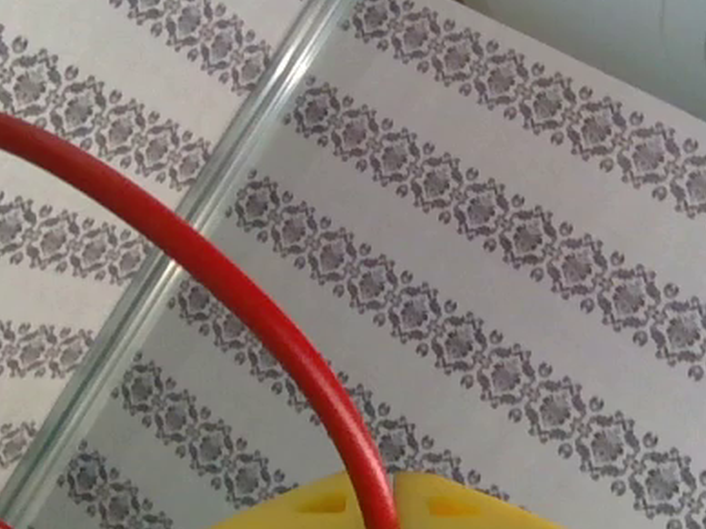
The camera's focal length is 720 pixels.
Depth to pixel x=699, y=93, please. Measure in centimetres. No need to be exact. 325 centimetres or so.
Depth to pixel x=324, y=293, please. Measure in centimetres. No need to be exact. That's 83 centimetres.
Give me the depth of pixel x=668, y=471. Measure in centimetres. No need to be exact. Maybe 67 centimetres.
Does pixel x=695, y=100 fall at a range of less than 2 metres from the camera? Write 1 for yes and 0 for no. 0
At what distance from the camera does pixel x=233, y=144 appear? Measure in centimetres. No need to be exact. 86 centimetres or so.
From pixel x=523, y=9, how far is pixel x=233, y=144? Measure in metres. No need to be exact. Straight line: 2.93 metres.
